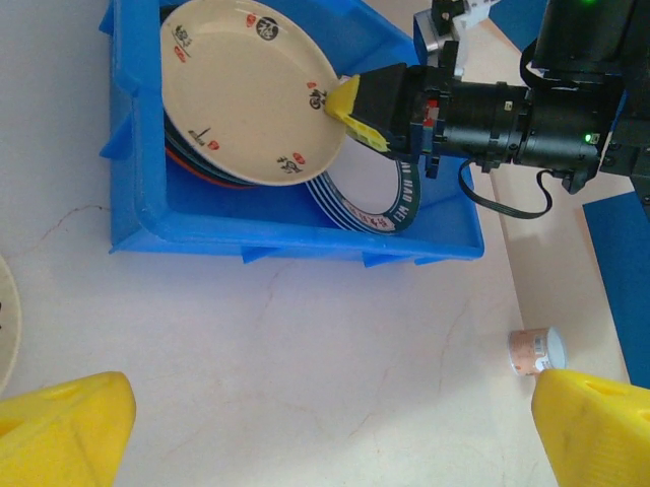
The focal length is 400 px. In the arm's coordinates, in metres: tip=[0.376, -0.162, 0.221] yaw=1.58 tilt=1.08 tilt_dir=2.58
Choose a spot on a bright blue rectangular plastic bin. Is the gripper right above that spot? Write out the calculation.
Bright blue rectangular plastic bin: at (168, 210)
Going straight down, the gripper lands at: (83, 401)
Offset right in the image ≈ -0.005 m (measured in the arm's xy plane; from this camera angle, the point appears right of the landing spot)
Offset up in the image ≈ 0.084 m
Image right, in the arm's axes = (cos(yaw), sin(yaw)) = (cos(1.58), sin(1.58)) = (-0.009, 1.000)
Image up, in the arm's axes = (-sin(yaw), cos(yaw)) = (-1.000, -0.009)
Move = offset right * image right + offset up * image up = -0.005 * (-0.009, 1.000) + 0.084 * (-1.000, -0.009) = (-0.084, -0.006) m
New position = tip + move = (0.376, -0.162) + (-0.084, -0.006) = (0.292, -0.168) m
Length of the move = sqrt((-0.084)^2 + (-0.006)^2) = 0.084 m
Lined up (within 0.02 m)? 0.084 >= 0.02, so no
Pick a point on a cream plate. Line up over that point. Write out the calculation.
Cream plate: at (247, 78)
Going straight down, the gripper lands at: (83, 401)
Offset right in the image ≈ 0.053 m
Offset up in the image ≈ 0.233 m
Image right, in the arm's axes = (cos(yaw), sin(yaw)) = (cos(1.58), sin(1.58)) = (-0.009, 1.000)
Image up, in the arm's axes = (-sin(yaw), cos(yaw)) = (-1.000, -0.009)
Move = offset right * image right + offset up * image up = 0.053 * (-0.009, 1.000) + 0.233 * (-1.000, -0.009) = (-0.233, 0.051) m
New position = tip + move = (0.376, -0.162) + (-0.233, 0.051) = (0.143, -0.111) m
Length of the move = sqrt((-0.233)^2 + 0.051^2) = 0.239 m
Lined up already (within 0.02 m)? 0.239 >= 0.02, so no
